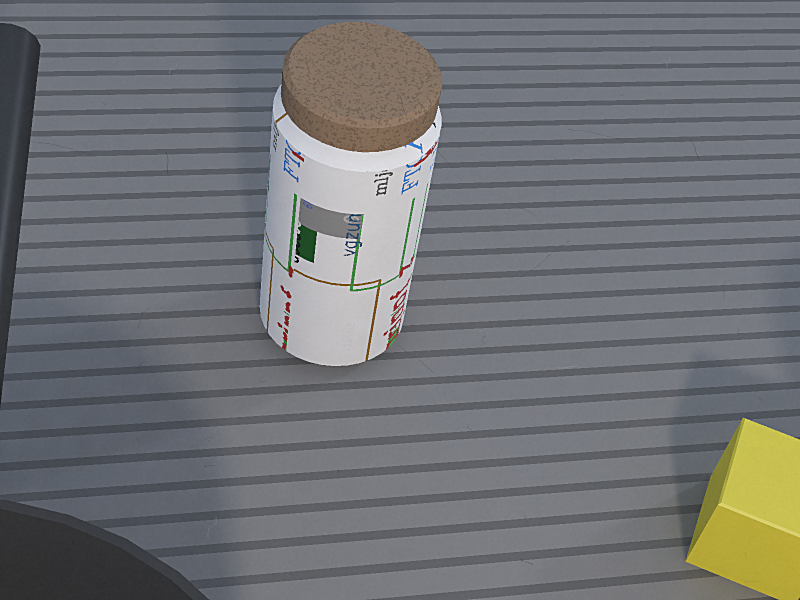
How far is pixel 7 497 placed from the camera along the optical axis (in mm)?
493

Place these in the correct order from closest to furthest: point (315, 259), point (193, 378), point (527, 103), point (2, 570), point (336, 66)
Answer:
point (2, 570), point (336, 66), point (315, 259), point (193, 378), point (527, 103)

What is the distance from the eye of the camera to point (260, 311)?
0.556m

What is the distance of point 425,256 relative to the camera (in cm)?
59.7

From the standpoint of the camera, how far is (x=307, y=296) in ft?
1.687

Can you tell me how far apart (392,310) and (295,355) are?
45 millimetres

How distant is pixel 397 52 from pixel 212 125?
18.5 centimetres

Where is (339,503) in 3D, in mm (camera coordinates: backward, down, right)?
(-509, 77, -23)

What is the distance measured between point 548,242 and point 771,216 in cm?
11.5

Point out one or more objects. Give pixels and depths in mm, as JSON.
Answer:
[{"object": "jar", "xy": [347, 190], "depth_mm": 467}]

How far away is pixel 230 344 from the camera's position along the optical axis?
55.2 centimetres

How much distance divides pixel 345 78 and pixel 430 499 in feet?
0.543

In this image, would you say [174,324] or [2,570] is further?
[174,324]

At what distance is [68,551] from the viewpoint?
37.1cm

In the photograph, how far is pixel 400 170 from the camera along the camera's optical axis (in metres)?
0.466

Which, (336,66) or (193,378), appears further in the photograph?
(193,378)

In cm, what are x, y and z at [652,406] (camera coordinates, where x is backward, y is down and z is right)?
(-55.8, 4.4, 10.5)

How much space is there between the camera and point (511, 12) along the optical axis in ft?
2.362
